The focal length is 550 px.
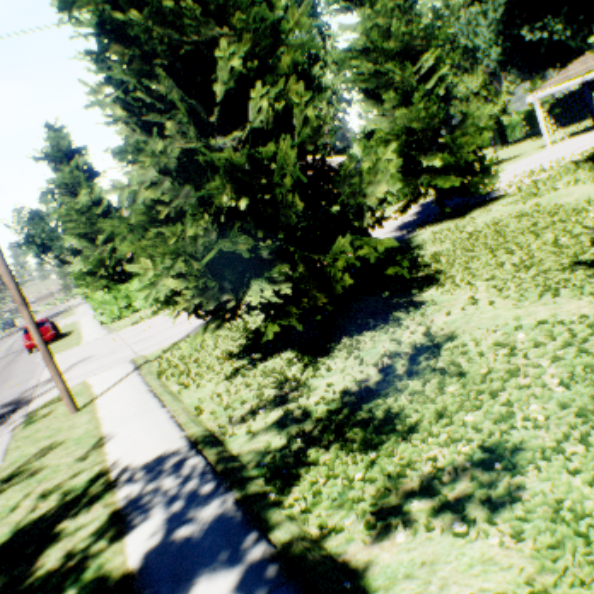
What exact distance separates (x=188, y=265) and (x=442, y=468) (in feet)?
17.4

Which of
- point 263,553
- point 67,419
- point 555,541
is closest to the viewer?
point 555,541

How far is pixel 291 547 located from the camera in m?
4.49

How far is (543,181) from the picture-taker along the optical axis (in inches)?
809

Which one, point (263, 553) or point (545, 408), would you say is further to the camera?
point (545, 408)

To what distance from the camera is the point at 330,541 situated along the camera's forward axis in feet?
14.9

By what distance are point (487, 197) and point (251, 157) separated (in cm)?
1681

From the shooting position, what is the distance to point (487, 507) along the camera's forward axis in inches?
164

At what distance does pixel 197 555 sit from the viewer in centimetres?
492

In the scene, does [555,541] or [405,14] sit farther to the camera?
[405,14]

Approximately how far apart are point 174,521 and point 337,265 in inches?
176

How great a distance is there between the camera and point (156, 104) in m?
9.28

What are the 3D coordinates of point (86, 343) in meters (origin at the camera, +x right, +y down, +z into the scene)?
(-9.87, 2.22, 25.66)

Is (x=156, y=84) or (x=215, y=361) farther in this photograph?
(x=215, y=361)

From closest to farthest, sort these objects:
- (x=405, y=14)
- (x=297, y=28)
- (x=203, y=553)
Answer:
(x=203, y=553) < (x=297, y=28) < (x=405, y=14)

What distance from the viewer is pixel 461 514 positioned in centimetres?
426

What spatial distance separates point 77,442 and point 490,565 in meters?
8.23

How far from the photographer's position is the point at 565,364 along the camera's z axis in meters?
5.98

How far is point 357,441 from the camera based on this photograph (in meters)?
6.04

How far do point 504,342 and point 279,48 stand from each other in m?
5.56

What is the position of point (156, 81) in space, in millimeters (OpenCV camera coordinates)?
(-2238, -3427, 8766)

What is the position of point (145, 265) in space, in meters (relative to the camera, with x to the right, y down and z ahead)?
(-2.36, -0.49, 8.56)

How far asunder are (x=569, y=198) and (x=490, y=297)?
825 centimetres
